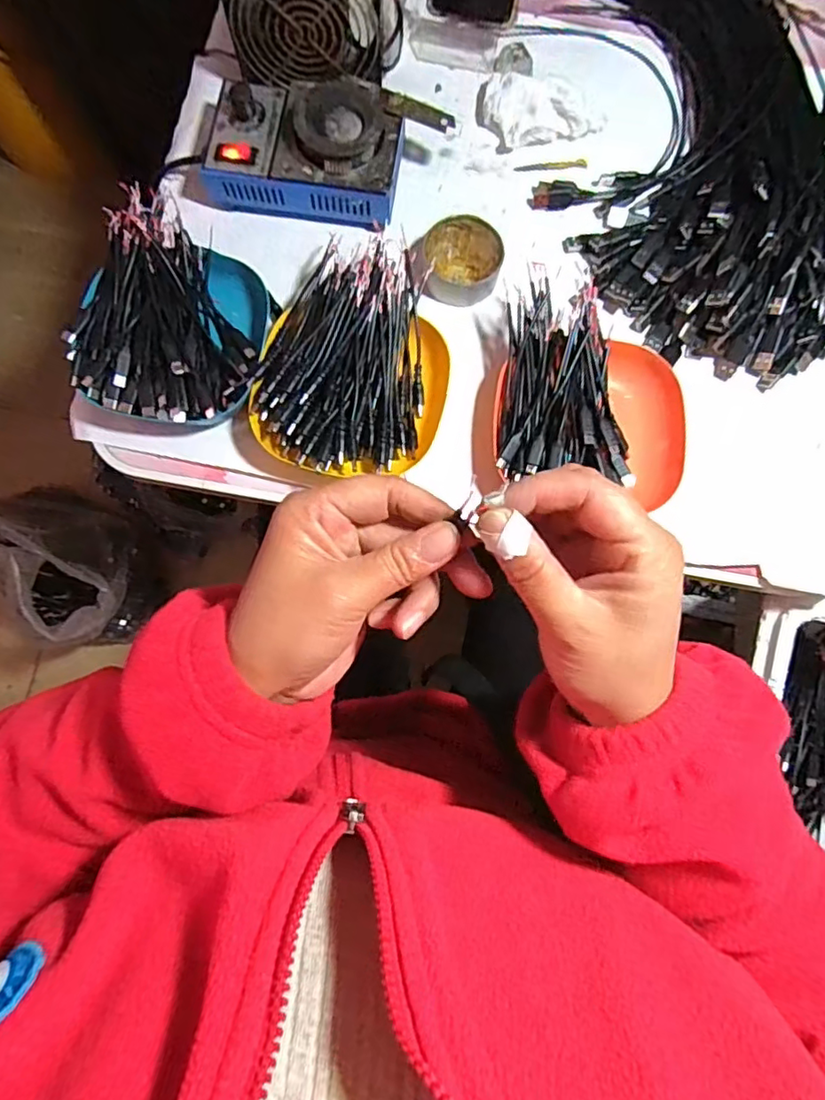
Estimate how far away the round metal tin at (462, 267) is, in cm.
48.0
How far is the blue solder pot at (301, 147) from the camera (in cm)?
47.4
